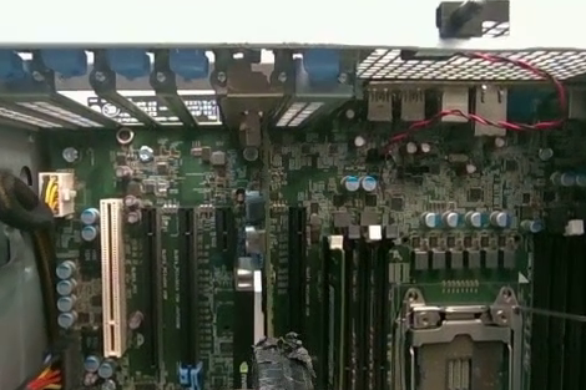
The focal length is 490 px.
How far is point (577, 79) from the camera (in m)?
0.241
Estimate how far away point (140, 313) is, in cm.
27.5
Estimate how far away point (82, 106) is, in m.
0.202
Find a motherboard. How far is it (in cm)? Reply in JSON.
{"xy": [369, 242], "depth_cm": 26.8}
